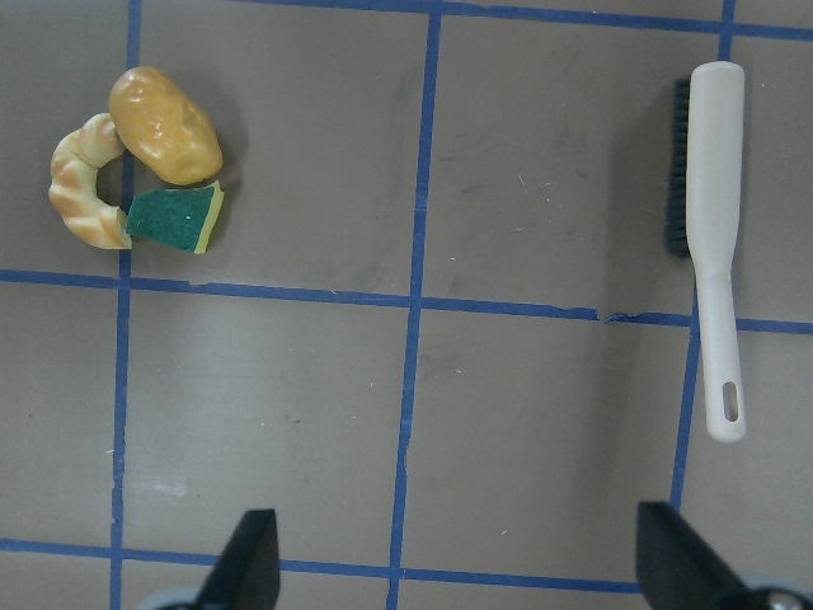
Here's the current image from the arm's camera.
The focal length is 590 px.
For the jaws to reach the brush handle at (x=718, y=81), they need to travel 8.2 in to the right, 7.5 in up and 11.2 in forward.
